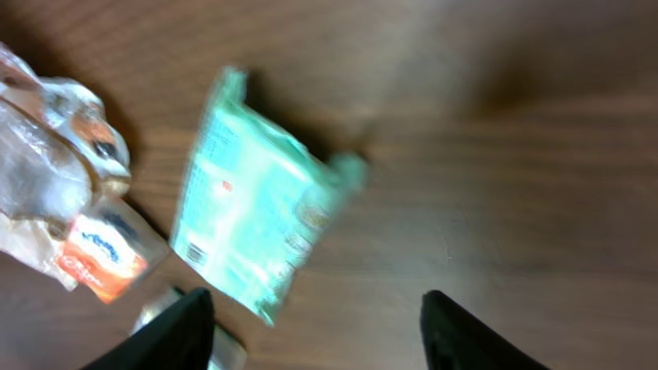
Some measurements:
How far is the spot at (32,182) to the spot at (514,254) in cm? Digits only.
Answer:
27.6
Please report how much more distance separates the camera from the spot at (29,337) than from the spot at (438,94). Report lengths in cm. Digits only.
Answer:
26.5
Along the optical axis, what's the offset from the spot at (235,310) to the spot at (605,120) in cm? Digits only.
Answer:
-11.7
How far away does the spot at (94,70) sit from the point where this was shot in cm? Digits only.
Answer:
18.9
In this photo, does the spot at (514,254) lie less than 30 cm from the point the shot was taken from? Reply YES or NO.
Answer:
YES
